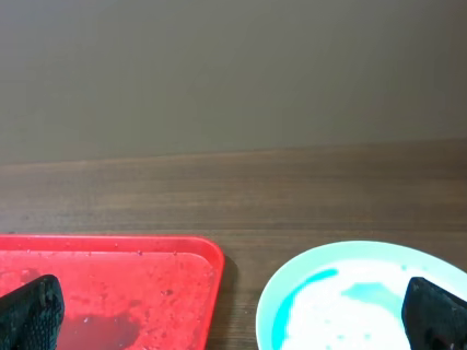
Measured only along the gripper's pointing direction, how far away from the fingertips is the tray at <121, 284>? 20.0 centimeters
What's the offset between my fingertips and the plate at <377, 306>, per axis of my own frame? Right by 11.9 centimeters, then down by 15.9 centimeters, then forward by 14.5 centimeters
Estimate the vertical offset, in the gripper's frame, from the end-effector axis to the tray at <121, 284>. Down by 18.8 centimeters
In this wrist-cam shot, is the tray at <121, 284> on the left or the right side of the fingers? Left
